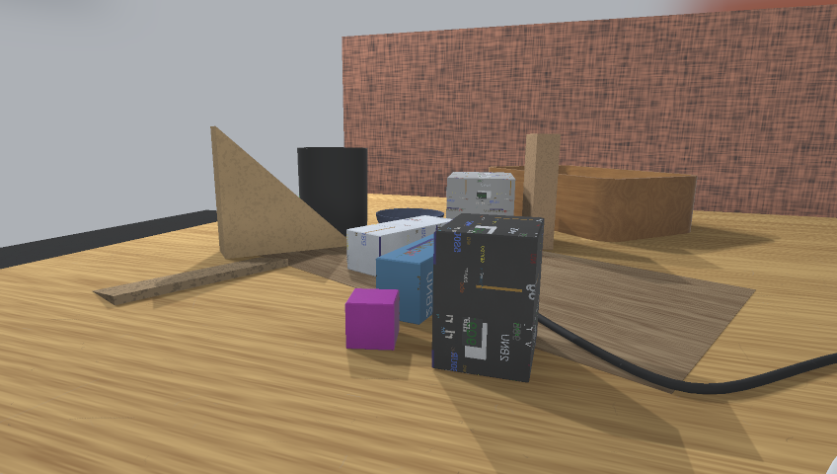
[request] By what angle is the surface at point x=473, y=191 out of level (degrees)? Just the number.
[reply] 90
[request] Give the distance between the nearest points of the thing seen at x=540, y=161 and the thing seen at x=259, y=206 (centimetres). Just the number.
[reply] 20
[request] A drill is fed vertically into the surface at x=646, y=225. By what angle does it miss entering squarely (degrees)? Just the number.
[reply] 90
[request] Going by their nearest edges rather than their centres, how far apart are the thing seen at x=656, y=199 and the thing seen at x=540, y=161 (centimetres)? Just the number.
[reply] 4
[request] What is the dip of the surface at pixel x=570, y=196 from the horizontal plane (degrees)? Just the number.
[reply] 90
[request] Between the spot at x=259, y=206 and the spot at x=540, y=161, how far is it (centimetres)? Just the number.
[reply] 30
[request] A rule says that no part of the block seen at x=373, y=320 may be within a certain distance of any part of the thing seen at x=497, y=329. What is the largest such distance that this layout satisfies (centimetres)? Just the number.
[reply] 3
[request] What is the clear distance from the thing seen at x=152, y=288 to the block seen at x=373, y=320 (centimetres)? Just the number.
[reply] 16
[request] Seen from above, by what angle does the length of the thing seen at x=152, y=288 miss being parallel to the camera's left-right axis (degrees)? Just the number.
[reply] 50
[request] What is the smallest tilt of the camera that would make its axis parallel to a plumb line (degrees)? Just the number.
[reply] 78
